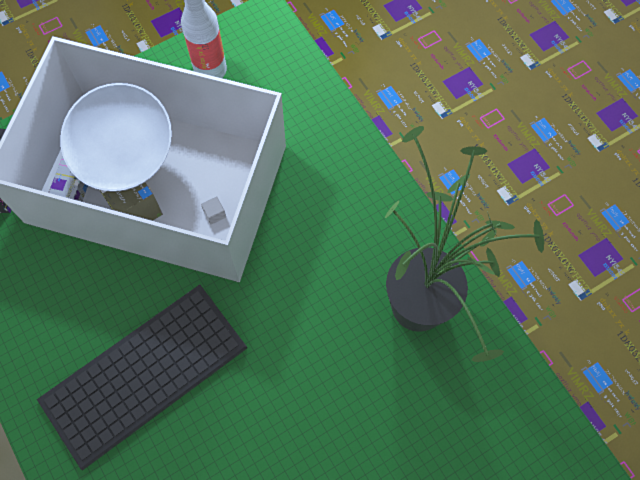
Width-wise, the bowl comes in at 0.17 metres.
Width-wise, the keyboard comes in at 0.13 metres.
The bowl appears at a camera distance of 1.20 metres.
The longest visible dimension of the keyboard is 0.30 metres.
